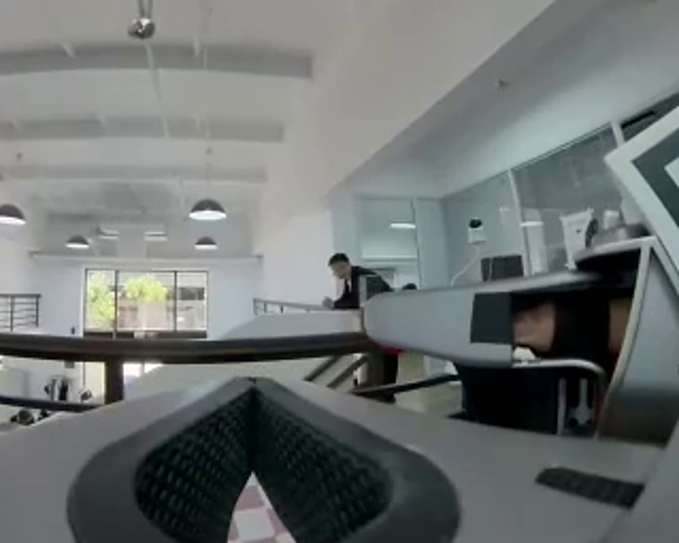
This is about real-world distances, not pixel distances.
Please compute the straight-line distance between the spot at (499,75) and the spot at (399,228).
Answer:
10.0 feet
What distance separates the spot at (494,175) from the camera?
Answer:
12.4 feet
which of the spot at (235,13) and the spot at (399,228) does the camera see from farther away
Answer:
The spot at (399,228)
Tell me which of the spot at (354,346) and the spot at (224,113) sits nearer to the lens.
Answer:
The spot at (354,346)
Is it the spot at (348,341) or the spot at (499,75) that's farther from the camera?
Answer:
The spot at (499,75)
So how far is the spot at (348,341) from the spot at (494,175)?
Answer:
11.2 feet
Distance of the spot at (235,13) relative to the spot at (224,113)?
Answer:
6.1 feet
